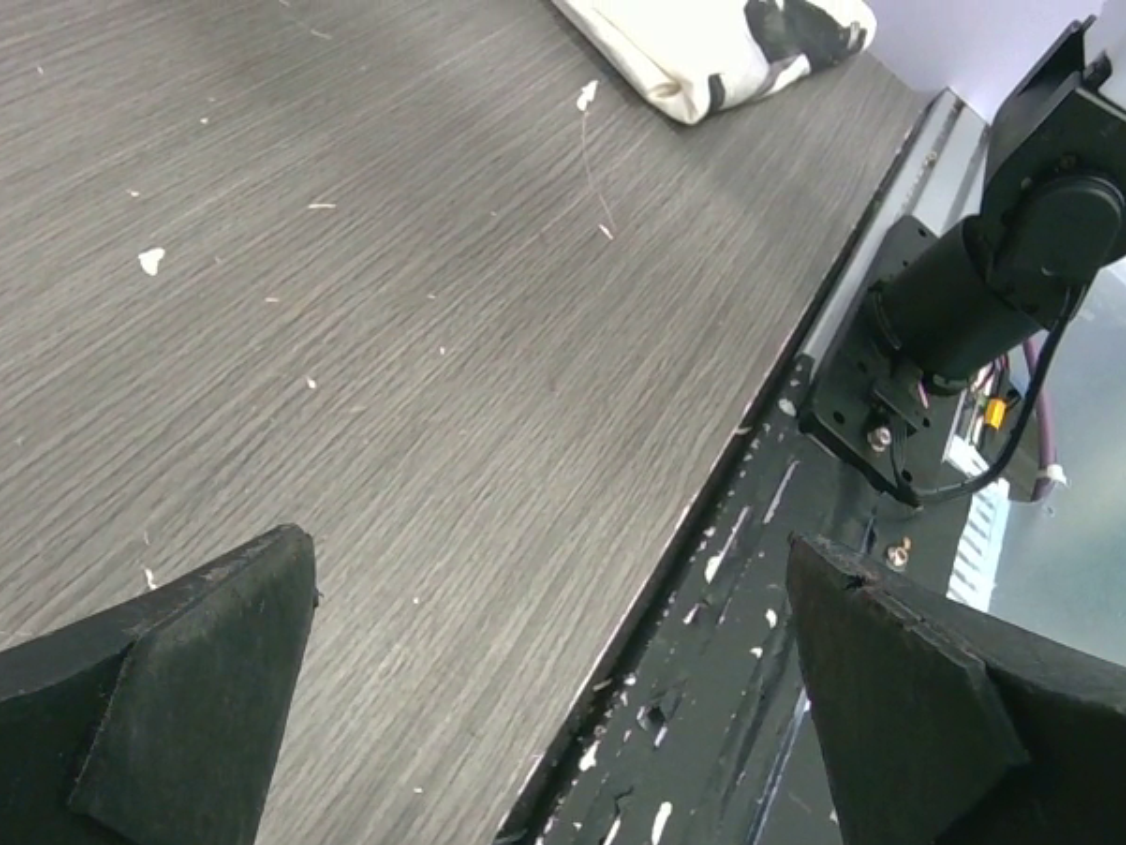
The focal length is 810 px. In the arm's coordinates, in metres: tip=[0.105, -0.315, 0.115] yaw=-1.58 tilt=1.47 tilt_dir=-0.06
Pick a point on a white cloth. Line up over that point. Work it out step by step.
White cloth: pixel (711, 55)
Going straight down, the gripper lands at: (400, 700)
Offset right in the picture ≈ 0.115 m
Offset up in the picture ≈ 0.340 m
Picture right, in the arm's axes = (cos(yaw), sin(yaw)) = (cos(-1.58), sin(-1.58)) = (-0.009, -1.000)
Picture up, in the arm's axes = (-sin(yaw), cos(yaw)) = (1.000, -0.009)
Move = offset right * picture right + offset up * picture up = 0.115 * (-0.009, -1.000) + 0.340 * (1.000, -0.009) = (0.339, -0.118) m
New position = tip + move = (0.105, -0.315) + (0.339, -0.118) = (0.444, -0.433) m
Length of the move = sqrt(0.339^2 + (-0.118)^2) = 0.359 m
Lined up before the move (within 0.02 m)? 0.359 >= 0.02, so no
